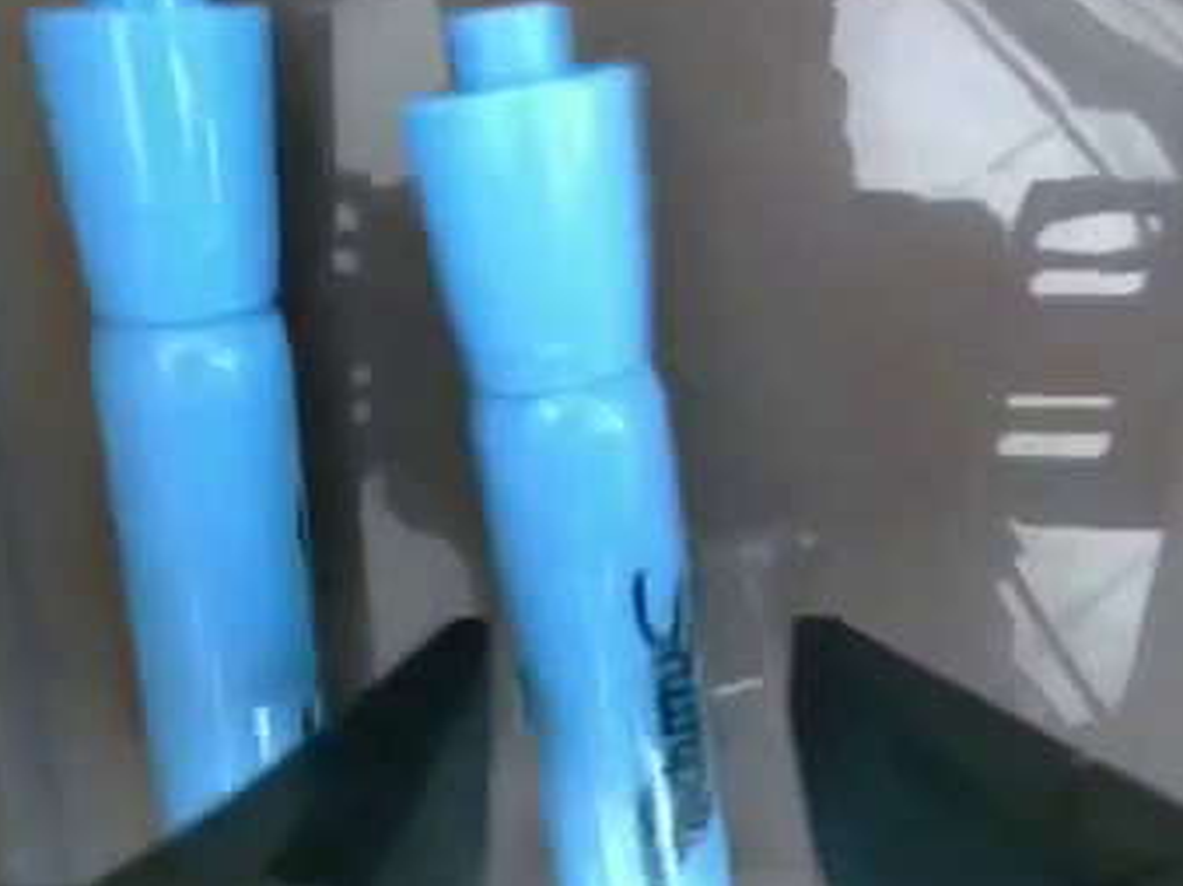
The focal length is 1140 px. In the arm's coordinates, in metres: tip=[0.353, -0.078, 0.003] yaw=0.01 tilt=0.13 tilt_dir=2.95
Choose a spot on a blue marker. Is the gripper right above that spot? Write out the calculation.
Blue marker: pixel (589, 541)
Going straight down, the gripper lands at: (653, 677)
Gap right in the image ~ -0.004 m
Gap up in the image ~ 0.021 m
Image right, in the arm's axes = (cos(yaw), sin(yaw)) = (cos(0.01), sin(0.01)) = (1.000, 0.010)
Image up, in the arm's axes = (-sin(yaw), cos(yaw)) = (-0.010, 1.000)
Move = gap right * image right + gap up * image up = -0.004 * (1.000, 0.010) + 0.021 * (-0.010, 1.000) = (-0.004, 0.021) m
Target = tip + move = (0.353, -0.078) + (-0.004, 0.021) = (0.349, -0.057) m
Distance to move = sqrt((-0.004)**2 + 0.021**2) = 0.021 m
Lined up (within 0.02 m)? 0.021 >= 0.02, so no
